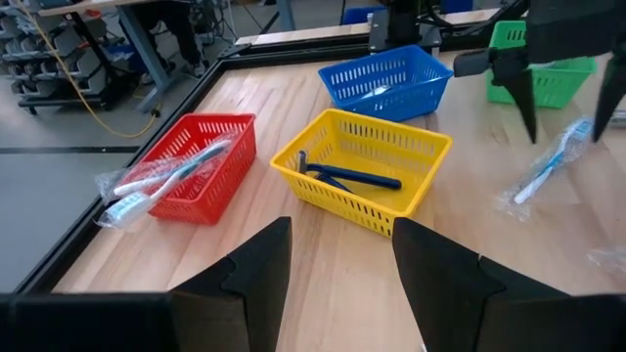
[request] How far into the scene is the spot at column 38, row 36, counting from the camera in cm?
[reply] Roughly 229 centimeters
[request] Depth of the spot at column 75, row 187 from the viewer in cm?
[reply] Roughly 192 centimeters
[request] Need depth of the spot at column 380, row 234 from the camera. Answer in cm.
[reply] Roughly 31 centimeters
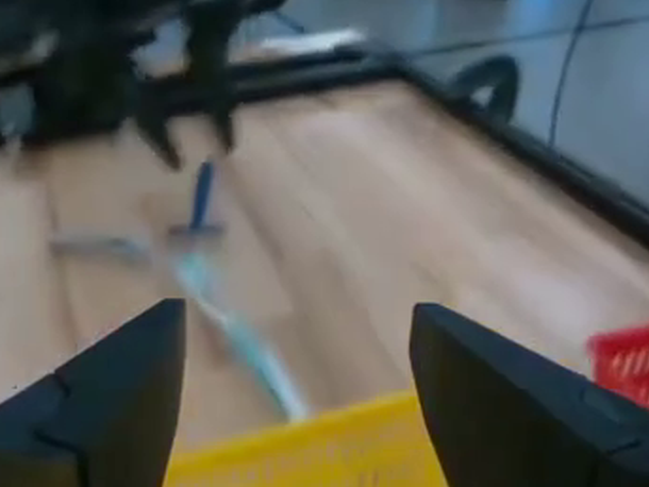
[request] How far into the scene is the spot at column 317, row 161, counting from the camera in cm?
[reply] Roughly 54 centimeters
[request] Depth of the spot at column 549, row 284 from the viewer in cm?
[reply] Roughly 42 centimeters
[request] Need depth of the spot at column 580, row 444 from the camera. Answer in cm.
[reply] Roughly 7 centimeters
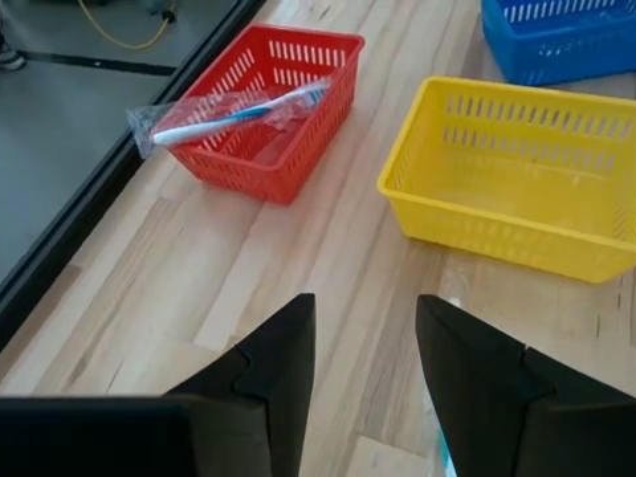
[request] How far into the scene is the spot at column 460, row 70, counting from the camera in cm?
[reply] Roughly 38 centimeters
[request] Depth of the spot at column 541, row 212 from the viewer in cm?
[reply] Roughly 28 centimeters
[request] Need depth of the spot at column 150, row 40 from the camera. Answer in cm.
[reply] Roughly 221 centimeters
